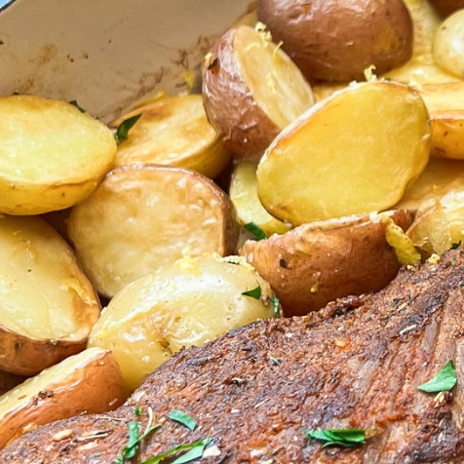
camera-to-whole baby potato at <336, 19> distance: 442 mm
